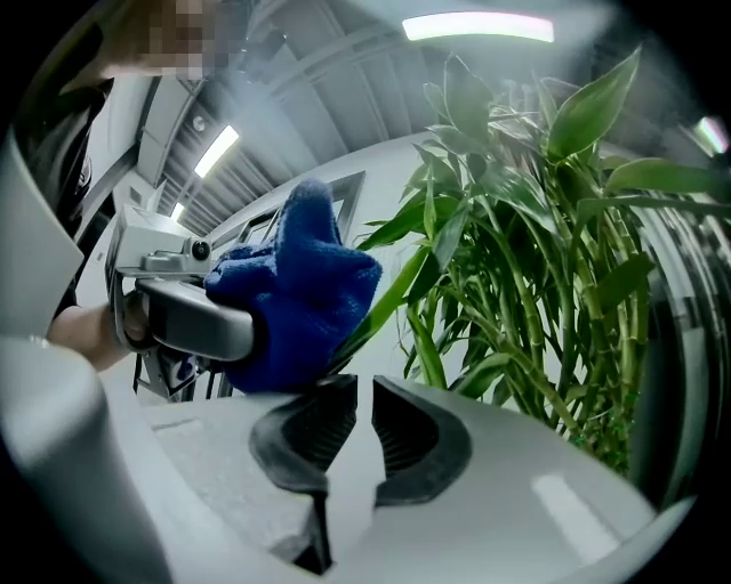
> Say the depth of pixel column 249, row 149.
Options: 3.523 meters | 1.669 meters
1.669 meters
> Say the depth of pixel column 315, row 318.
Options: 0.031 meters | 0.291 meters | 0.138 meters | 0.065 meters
0.065 meters
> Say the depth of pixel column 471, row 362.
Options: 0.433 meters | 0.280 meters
0.433 meters
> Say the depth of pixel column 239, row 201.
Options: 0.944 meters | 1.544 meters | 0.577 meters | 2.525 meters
2.525 meters
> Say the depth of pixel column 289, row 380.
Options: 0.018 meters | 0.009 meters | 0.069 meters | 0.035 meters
0.069 meters
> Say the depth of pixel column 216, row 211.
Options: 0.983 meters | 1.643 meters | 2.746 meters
2.746 meters
